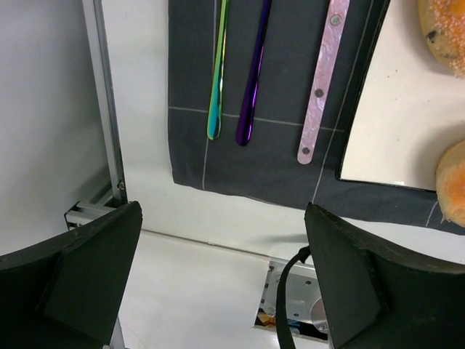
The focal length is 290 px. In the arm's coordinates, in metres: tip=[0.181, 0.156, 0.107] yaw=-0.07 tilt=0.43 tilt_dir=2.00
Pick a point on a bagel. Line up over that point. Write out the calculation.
Bagel: at (445, 29)
Going straight down, the gripper lands at: (252, 140)
Offset right in the picture ≈ 0.104 m
Offset up in the picture ≈ 0.084 m
Picture right, in the arm's axes = (cos(yaw), sin(yaw)) = (cos(-0.07), sin(-0.07)) = (0.998, -0.070)
Picture up, in the arm's axes = (-sin(yaw), cos(yaw)) = (0.070, 0.998)
Move = offset right · picture right + offset up · picture up = 0.104 · (0.998, -0.070) + 0.084 · (0.070, 0.998) = (0.110, 0.077) m
New position = tip + move = (0.181, 0.156) + (0.110, 0.077) = (0.291, 0.233) m
Length of the move = √(0.110² + 0.077²) = 0.134 m
Lined up before moving (within 0.02 m)? 0.134 ≥ 0.02, so no
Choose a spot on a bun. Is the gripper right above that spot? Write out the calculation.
Bun: at (452, 182)
Going straight down, the gripper lands at: (252, 140)
Offset right in the picture ≈ 0.137 m
Offset up in the picture ≈ -0.005 m
Picture right, in the arm's axes = (cos(yaw), sin(yaw)) = (cos(-0.07), sin(-0.07)) = (0.998, -0.070)
Picture up, in the arm's axes = (-sin(yaw), cos(yaw)) = (0.070, 0.998)
Move = offset right · picture right + offset up · picture up = 0.137 · (0.998, -0.070) + (-0.005) · (0.070, 0.998) = (0.136, -0.015) m
New position = tip + move = (0.181, 0.156) + (0.136, -0.015) = (0.317, 0.141) m
Length of the move = √(0.136² + (-0.015)²) = 0.137 m
Lined up (within 0.02 m)? 0.137 ≥ 0.02, so no
